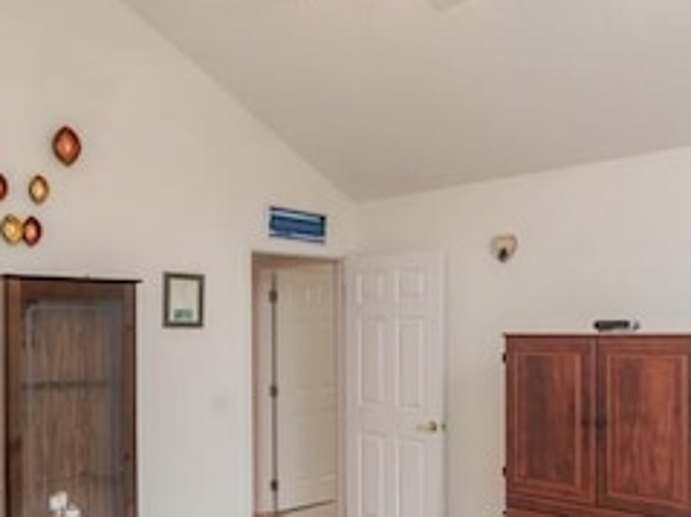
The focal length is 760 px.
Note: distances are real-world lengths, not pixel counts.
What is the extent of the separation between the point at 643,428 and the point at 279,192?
2470mm

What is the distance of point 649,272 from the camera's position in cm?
365

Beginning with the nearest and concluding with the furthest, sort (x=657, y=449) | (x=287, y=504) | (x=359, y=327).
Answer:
1. (x=657, y=449)
2. (x=359, y=327)
3. (x=287, y=504)

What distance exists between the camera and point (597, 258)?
3.84m

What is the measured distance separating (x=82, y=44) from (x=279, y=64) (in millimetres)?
947

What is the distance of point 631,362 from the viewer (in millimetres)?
3149

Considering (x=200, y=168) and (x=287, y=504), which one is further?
(x=287, y=504)

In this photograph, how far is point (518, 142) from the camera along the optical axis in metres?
3.93

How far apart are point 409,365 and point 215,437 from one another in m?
1.25

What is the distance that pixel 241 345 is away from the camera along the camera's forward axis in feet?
14.2

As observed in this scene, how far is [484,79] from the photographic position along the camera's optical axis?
3.57m

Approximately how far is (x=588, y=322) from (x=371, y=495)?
1850mm

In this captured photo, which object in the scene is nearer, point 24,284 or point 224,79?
point 24,284

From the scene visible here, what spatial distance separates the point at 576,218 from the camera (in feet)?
13.0

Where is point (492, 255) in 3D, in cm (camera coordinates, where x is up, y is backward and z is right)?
(-1, -430, 83)

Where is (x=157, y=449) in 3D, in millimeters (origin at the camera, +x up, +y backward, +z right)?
(-1019, -3920, -989)

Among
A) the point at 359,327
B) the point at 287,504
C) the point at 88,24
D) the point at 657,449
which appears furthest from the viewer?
the point at 287,504

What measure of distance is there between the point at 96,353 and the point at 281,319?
272 cm

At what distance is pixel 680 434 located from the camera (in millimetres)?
2987

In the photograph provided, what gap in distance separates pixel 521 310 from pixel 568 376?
0.82 metres

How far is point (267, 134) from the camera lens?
4573 mm

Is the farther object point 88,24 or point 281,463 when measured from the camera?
point 281,463

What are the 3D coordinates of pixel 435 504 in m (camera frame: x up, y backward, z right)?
(-1.47, -4.38, 0.53)
